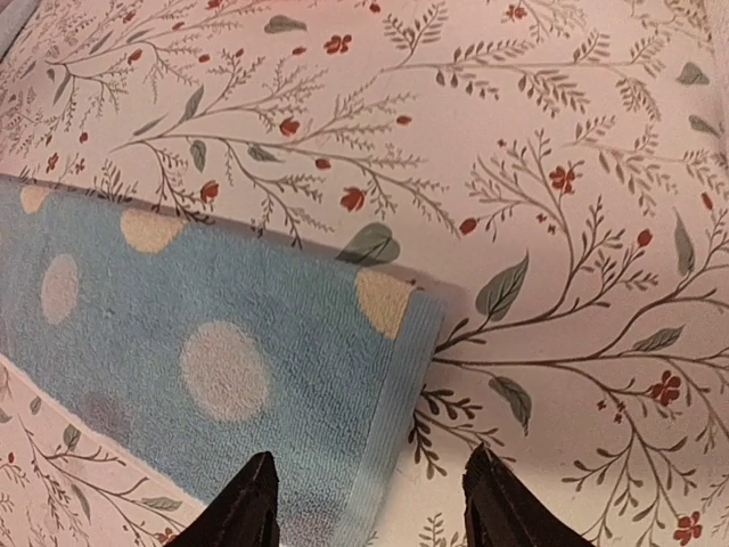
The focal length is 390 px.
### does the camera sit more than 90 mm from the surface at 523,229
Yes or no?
Yes.

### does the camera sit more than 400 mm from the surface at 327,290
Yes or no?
No.

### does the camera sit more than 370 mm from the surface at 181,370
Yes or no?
No.

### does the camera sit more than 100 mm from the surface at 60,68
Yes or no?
Yes.

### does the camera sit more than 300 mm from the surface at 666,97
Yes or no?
No.

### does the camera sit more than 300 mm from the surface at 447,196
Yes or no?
No.

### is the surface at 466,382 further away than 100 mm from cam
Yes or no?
Yes.

